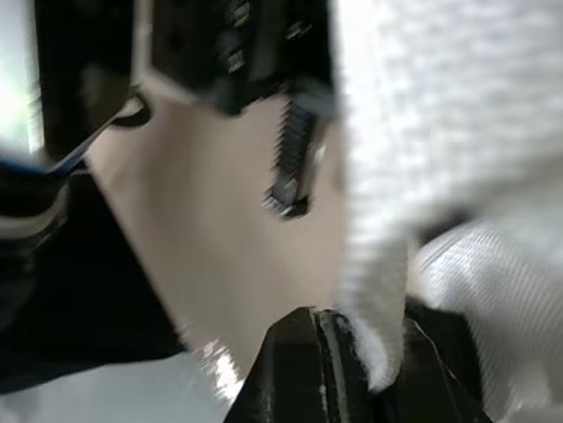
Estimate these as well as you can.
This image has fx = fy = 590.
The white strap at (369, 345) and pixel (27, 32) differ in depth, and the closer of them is the white strap at (369, 345).
